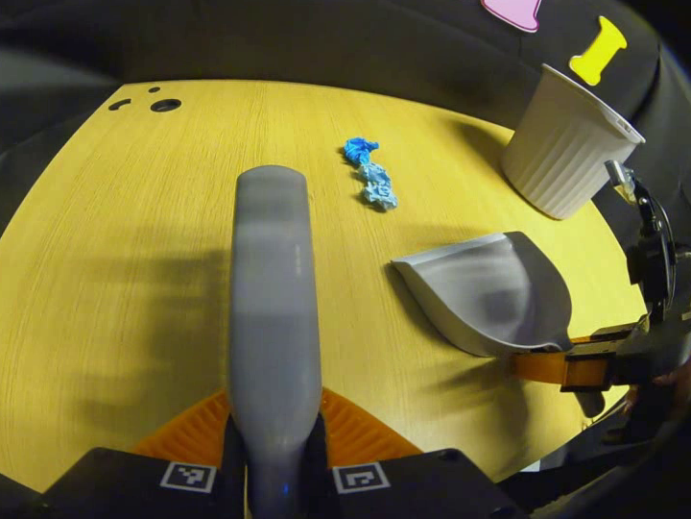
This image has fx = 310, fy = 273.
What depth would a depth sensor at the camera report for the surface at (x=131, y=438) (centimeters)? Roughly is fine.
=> 14 cm
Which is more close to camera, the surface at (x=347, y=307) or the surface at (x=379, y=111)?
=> The surface at (x=347, y=307)
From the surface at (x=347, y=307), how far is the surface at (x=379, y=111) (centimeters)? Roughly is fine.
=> 44 cm
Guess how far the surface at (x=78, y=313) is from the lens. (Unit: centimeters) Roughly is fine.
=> 18 cm
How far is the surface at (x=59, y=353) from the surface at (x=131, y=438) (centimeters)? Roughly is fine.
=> 10 cm
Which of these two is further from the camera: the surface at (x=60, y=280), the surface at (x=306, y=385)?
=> The surface at (x=60, y=280)
